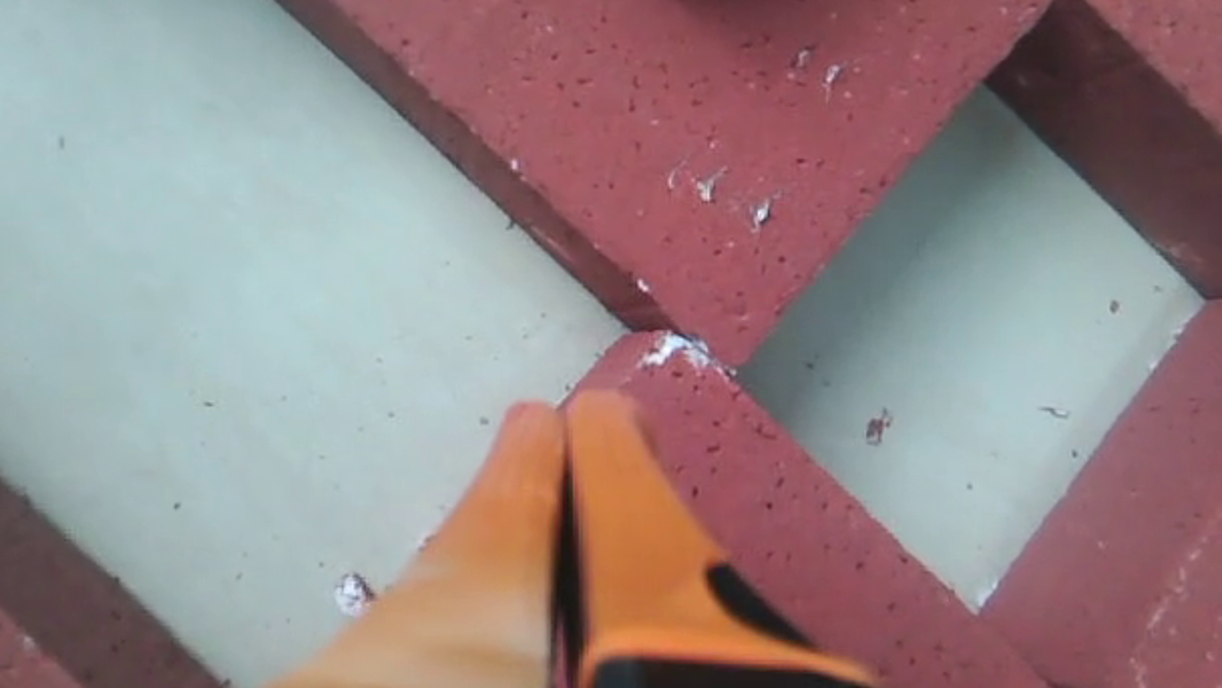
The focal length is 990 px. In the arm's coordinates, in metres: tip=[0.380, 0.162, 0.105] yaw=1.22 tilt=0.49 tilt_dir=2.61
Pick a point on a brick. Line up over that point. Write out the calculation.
Brick: at (1122, 630)
Going straight down, the gripper lands at: (514, 404)
Offset right in the image ≈ 0.127 m
Offset up in the image ≈ -0.042 m
Image right, in the arm's axes = (cos(yaw), sin(yaw)) = (cos(1.22), sin(1.22)) = (0.344, 0.939)
Image up, in the arm's axes = (-sin(yaw), cos(yaw)) = (-0.939, 0.344)
Move = offset right × image right + offset up × image up = 0.127 × (0.344, 0.939) + (-0.042) × (-0.939, 0.344) = (0.083, 0.105) m
Target = tip + move = (0.380, 0.162) + (0.083, 0.105) = (0.463, 0.267) m
Distance to move = √(0.083² + 0.105²) = 0.134 m
Lined up to begin with (within 0.02 m)? 0.134 ≥ 0.02, so no
